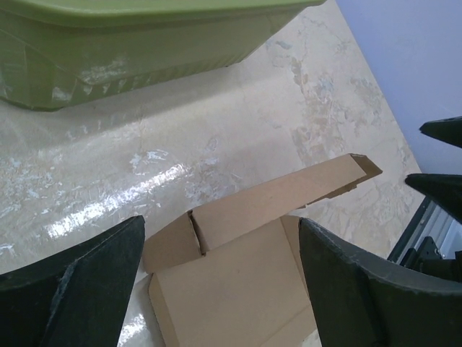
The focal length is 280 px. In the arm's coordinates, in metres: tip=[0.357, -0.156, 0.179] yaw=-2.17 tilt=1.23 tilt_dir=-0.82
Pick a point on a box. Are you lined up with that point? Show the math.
Box: pixel (228, 287)
Going straight down, the gripper lands at: (182, 233)
Gap right in the picture ≈ 0.109 m
Gap up in the picture ≈ -0.042 m
Picture right, in the arm's axes = (cos(yaw), sin(yaw)) = (cos(-2.17), sin(-2.17)) = (-0.564, -0.826)
Picture up, in the arm's axes = (-sin(yaw), cos(yaw)) = (0.826, -0.564)
Move = gap right × picture right + gap up × picture up = 0.109 × (-0.564, -0.826) + (-0.042) × (0.826, -0.564) = (-0.096, -0.066) m
Target = tip + move = (0.357, -0.156) + (-0.096, -0.066) = (0.261, -0.222) m
Distance to move = √((-0.096)² + (-0.066)²) = 0.116 m
Lined up (within 0.02 m)? 0.116 ≥ 0.02, so no
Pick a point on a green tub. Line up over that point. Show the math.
Green tub: pixel (71, 52)
Going straight down, the gripper lands at: (182, 233)
Gap right in the picture ≈ -0.085 m
Gap up in the picture ≈ 0.108 m
Picture right, in the arm's axes = (cos(yaw), sin(yaw)) = (cos(-2.17), sin(-2.17)) = (-0.564, -0.826)
Picture up, in the arm's axes = (-sin(yaw), cos(yaw)) = (0.826, -0.564)
Move = gap right × picture right + gap up × picture up = -0.085 × (-0.564, -0.826) + 0.108 × (0.826, -0.564) = (0.137, 0.009) m
Target = tip + move = (0.357, -0.156) + (0.137, 0.009) = (0.494, -0.147) m
Distance to move = √(0.137² + 0.009²) = 0.137 m
Lined up before the move (within 0.02 m)? 0.137 ≥ 0.02, so no
